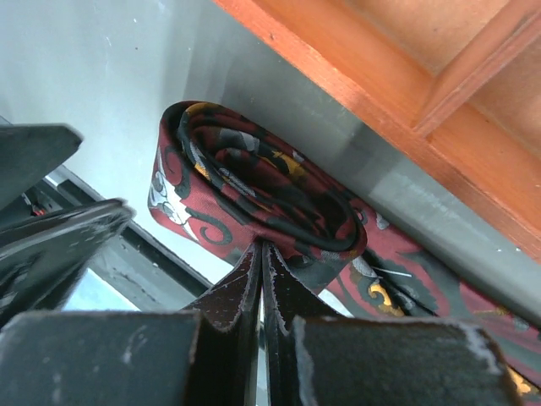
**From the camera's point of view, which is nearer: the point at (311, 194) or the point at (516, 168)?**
the point at (516, 168)

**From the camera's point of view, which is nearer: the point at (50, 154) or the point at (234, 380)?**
the point at (234, 380)

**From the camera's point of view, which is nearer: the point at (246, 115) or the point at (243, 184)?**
the point at (243, 184)

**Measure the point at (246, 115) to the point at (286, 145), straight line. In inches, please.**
1.0 inches

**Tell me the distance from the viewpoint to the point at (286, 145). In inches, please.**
6.2 inches

